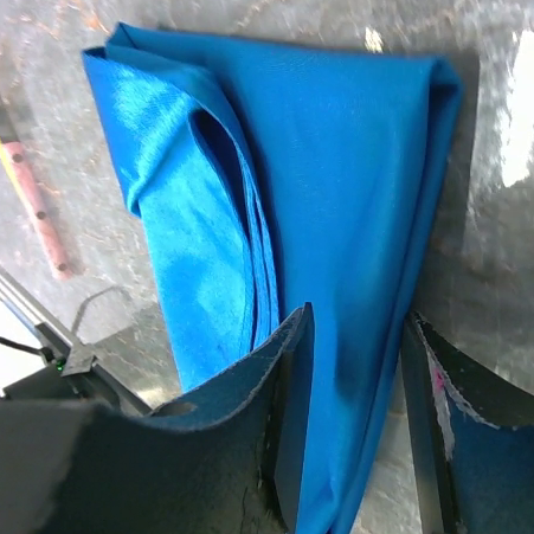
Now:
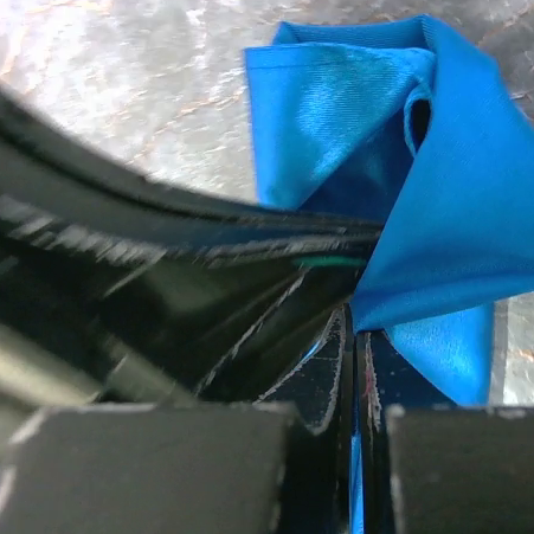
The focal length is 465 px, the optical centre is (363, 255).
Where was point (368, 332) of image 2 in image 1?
on the gripper
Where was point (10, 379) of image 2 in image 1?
out of view
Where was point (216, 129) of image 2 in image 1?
hidden
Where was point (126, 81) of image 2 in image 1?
[76, 98]
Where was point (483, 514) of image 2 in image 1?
on the gripper
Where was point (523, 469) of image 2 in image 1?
on the gripper
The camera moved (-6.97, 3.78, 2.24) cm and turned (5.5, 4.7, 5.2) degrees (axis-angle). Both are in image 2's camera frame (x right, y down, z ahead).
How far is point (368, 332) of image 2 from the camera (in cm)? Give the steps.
In image 1: it moves with the camera, so can't triangulate
Estimated depth ≈ 12.2 cm
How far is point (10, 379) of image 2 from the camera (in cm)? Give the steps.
In image 1: out of view, so can't triangulate
Estimated depth ≈ 8.6 cm
